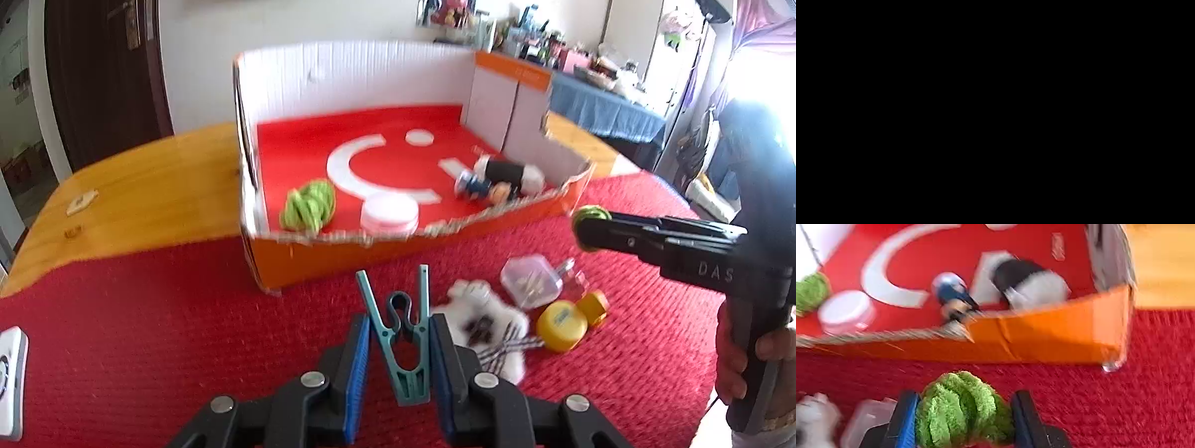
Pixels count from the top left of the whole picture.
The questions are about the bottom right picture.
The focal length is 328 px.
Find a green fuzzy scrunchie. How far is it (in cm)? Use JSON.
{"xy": [963, 416], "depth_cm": 10.7}
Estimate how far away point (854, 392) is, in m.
0.190
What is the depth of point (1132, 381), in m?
0.152
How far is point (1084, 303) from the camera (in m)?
0.125
